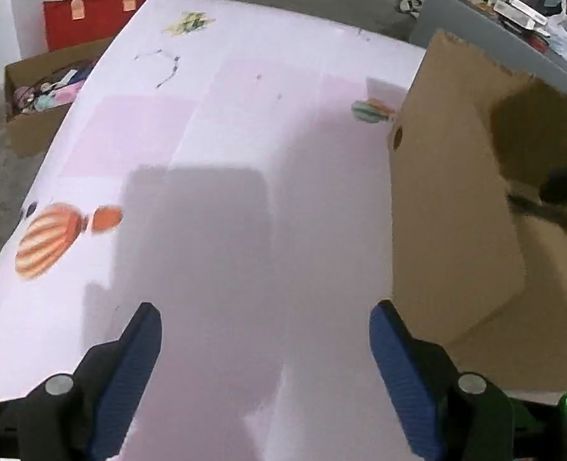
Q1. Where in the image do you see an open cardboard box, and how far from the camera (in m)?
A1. (455, 188), 0.189 metres

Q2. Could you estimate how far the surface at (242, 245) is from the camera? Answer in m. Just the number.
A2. 0.242

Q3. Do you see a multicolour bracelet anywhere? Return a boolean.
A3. False

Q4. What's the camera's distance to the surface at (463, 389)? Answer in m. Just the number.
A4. 0.073

